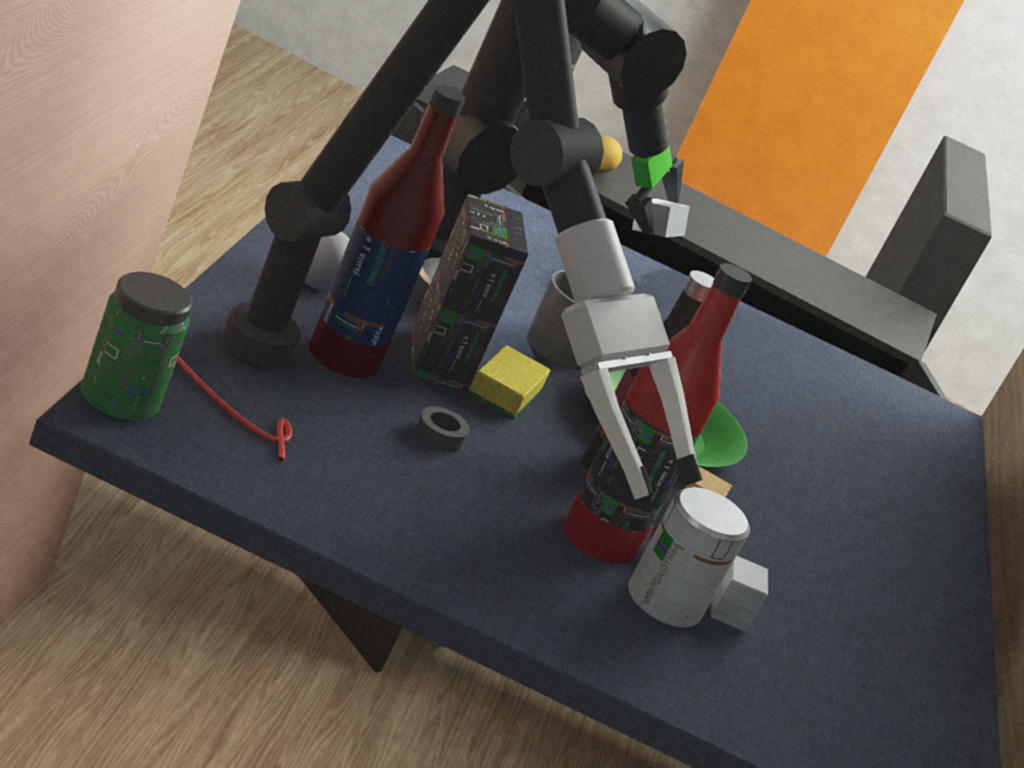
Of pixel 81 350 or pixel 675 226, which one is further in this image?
pixel 81 350

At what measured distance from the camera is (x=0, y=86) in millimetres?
1643

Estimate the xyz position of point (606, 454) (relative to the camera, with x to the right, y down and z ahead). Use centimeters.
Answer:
(8.6, 6.5, 157.4)

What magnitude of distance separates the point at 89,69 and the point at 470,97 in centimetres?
41.4

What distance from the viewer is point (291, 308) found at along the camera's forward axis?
1648 millimetres

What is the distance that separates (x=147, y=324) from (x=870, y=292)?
1577 mm

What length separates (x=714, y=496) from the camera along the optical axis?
1556mm

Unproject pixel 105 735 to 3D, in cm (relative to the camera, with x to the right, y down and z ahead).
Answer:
(-58.4, 50.5, 247.0)

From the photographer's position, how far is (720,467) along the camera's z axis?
1.853 meters

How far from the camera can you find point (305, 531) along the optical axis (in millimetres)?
1462

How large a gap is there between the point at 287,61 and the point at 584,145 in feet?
12.099

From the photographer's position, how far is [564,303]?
6.176ft

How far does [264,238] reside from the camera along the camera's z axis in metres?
1.892

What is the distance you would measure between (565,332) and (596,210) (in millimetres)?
470

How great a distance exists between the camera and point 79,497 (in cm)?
290.7

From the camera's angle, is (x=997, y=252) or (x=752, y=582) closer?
(x=752, y=582)

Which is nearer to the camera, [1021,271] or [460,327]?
[460,327]

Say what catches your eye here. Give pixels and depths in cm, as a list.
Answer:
- box [468,293]: 171.7 cm
